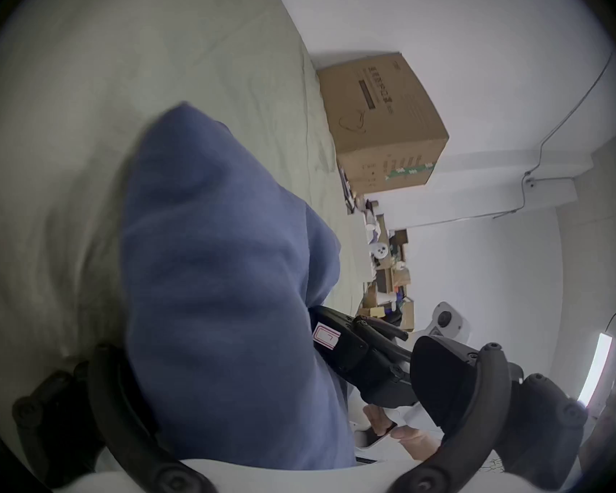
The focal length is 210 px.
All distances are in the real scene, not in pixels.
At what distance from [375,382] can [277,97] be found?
0.323 m

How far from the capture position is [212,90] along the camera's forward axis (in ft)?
0.334

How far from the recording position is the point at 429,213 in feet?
8.616

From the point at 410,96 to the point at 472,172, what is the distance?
7.213 feet

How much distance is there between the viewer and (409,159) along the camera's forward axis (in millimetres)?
810

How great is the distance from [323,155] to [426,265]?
2.838 meters

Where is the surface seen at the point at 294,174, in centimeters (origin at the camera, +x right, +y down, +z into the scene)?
(-1.6, -8.7, 23.7)

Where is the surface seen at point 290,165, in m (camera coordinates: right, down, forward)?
(-0.020, -0.095, 0.228)

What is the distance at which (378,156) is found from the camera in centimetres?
78.8

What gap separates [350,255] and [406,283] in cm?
196.3

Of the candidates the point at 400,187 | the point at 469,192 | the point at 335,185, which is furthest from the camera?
the point at 469,192

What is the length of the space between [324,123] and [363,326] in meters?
0.684

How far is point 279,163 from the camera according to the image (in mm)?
198

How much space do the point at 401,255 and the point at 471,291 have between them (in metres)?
1.314

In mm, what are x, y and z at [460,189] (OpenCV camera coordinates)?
(2258, -822, 2415)

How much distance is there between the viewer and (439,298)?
257.9cm

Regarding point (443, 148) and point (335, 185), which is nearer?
point (335, 185)

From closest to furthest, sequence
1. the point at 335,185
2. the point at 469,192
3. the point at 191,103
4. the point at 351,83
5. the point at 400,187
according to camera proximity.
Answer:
the point at 191,103 → the point at 335,185 → the point at 351,83 → the point at 400,187 → the point at 469,192

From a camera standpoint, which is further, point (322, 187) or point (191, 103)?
point (322, 187)

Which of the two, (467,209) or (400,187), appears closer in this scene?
(400,187)

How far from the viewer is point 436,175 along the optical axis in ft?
6.997

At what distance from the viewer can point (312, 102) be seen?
1.574 ft

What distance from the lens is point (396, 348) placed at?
139mm
